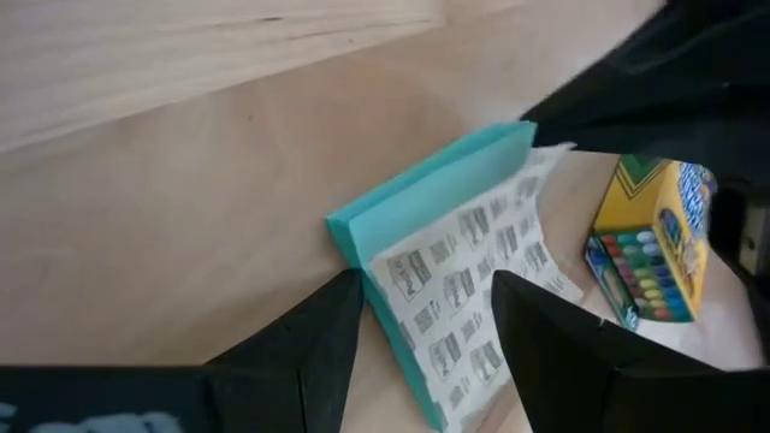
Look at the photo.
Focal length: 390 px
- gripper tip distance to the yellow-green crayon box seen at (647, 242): 13.2 centimetres
